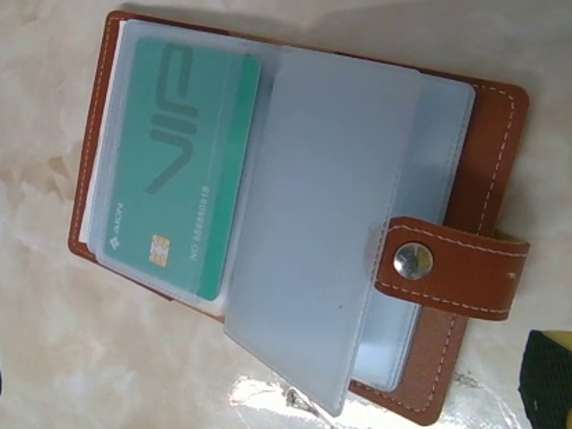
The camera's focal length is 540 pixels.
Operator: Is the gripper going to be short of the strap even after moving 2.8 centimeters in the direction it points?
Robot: yes
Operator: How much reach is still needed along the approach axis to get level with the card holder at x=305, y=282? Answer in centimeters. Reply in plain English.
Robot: The approach depth from the fingertips to the card holder at x=305, y=282 is about 6.4 centimeters.
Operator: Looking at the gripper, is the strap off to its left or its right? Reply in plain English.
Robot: To reach the strap, the hand has to go right.
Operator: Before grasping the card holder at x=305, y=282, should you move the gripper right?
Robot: yes
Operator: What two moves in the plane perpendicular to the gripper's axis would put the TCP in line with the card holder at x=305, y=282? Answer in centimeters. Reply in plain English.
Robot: In the gripper's frame, pointing the fingers straight at the card holder at x=305, y=282 calls for a shift of 1.4 centimeters right and 3.6 centimeters down.
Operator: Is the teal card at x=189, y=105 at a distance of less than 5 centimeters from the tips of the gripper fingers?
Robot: no
